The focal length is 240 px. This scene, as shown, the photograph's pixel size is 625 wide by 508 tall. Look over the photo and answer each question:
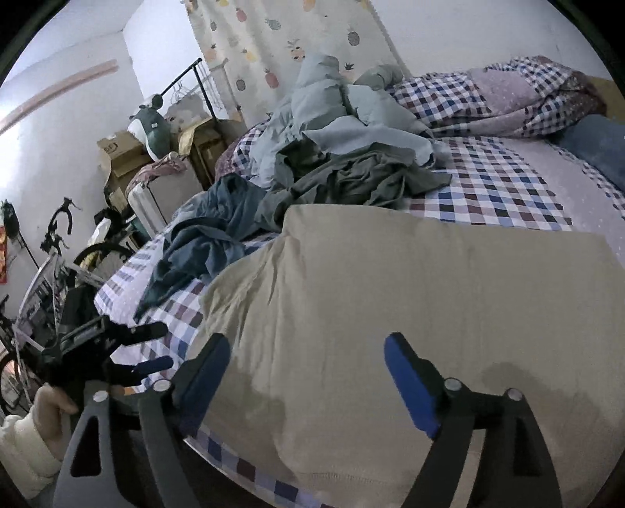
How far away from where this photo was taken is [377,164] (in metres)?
0.385

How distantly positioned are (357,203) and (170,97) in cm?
185.3

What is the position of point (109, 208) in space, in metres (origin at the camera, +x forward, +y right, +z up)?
(1.342, -1.544, 0.482)

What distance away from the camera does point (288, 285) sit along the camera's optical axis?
272mm

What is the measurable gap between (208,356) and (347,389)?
0.121 m

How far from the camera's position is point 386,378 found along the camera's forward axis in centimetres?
16.3

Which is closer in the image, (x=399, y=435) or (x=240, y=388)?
(x=399, y=435)

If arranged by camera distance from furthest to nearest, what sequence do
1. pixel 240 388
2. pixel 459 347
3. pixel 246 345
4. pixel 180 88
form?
pixel 180 88 → pixel 246 345 → pixel 240 388 → pixel 459 347

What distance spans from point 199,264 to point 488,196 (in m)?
0.505

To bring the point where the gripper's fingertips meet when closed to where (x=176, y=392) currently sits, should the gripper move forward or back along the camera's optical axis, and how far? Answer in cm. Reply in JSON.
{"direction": "back", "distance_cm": 6.4}

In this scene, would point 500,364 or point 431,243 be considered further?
point 431,243

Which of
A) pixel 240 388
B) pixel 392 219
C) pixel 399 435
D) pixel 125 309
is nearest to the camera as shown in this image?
pixel 399 435

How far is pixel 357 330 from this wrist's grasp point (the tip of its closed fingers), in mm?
87

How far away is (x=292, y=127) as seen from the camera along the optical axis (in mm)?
749

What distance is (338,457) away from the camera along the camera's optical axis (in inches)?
5.18

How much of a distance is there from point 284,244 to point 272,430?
24.0 centimetres

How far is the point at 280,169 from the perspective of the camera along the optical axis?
0.526 meters

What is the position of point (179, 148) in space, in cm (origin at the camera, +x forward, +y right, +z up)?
(128.4, -85.8, 80.7)

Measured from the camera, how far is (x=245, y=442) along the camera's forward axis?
171 mm

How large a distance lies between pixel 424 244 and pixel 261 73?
153.7 cm

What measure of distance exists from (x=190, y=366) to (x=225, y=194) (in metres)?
0.479

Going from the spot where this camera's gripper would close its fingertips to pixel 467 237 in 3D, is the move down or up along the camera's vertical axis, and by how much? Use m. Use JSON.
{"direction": "up", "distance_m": 0.078}

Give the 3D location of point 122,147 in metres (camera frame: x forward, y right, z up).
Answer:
(1.141, -1.314, 0.864)

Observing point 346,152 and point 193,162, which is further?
point 193,162

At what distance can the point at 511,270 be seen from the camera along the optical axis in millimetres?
190

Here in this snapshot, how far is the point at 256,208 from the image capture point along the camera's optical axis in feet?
1.574

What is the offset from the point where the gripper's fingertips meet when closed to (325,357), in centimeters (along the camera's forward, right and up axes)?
(6.6, 1.3, -3.8)
